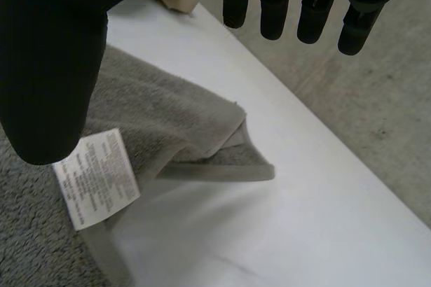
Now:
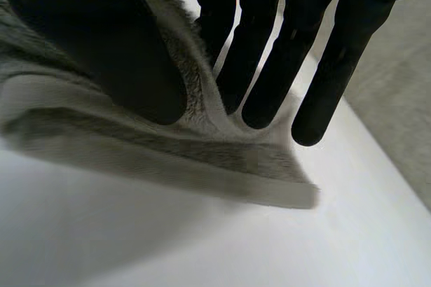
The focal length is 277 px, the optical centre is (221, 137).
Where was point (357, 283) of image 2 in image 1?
[306, 218]
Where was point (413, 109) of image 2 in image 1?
[344, 94]
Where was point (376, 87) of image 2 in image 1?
[315, 81]
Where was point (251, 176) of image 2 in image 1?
[230, 166]
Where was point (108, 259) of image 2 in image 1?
[171, 215]
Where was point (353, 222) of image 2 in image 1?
[303, 183]
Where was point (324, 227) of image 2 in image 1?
[282, 189]
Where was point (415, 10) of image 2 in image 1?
[331, 19]
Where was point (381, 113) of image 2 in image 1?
[323, 101]
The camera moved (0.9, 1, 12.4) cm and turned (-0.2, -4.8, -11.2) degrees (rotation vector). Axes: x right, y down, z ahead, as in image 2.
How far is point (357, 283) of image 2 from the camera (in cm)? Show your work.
In image 1: (306, 218)
Lens distortion: small
With the camera's turn undone = (306, 218) rotated by (0.2, 4.8, 11.2) degrees = (314, 237)
Disparity in y = 237 − 283 = -46 px
Pixels from centre = 237 − 137 = 100 px
Depth = (focal length × move down − pixels from centre × move ahead) / disparity = (277 × 1 − 100 × 12.4) / (-46) = (277 − 1240) / (-46) = -963 / (-46) = 20.9 cm
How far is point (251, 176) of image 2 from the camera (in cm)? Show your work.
In image 1: (230, 166)
Lens distortion: small
With the camera's turn undone = (230, 166) rotated by (0.2, 4.8, 11.2) degrees = (247, 169)
Disparity in y = 169 − 176 = -7 px, too small to triangulate
Depth by eye ≈ 17.5 cm
